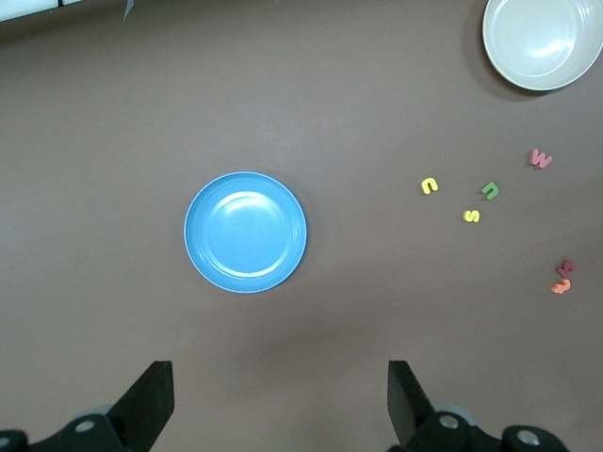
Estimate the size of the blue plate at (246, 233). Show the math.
Physical size ≈ 19.8 cm
Opposite edges: (184, 232), (306, 232)
Apparent size = 306 - 184 = 122 px
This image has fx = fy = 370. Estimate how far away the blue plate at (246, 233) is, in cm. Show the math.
Depth = focal length × physical size / apparent size = 370 × 19.8 / 122 = 60.0 cm
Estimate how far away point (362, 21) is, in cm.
58.9
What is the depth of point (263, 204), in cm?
60.4
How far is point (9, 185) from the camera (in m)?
0.60
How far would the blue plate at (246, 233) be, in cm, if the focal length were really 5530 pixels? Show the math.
Depth = focal length × physical size / apparent size = 5530 × 19.8 / 122 = 897.5 cm
